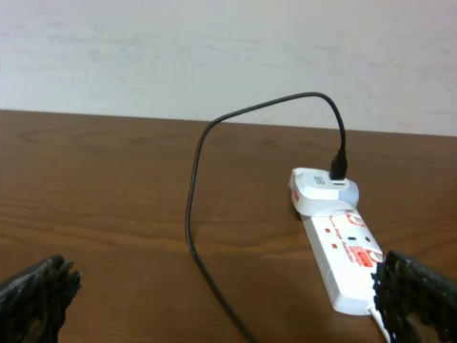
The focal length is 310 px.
Are the gripper fingertips closer than 20 inches to the white power strip?
[A] Yes [B] No
Answer:
[A]
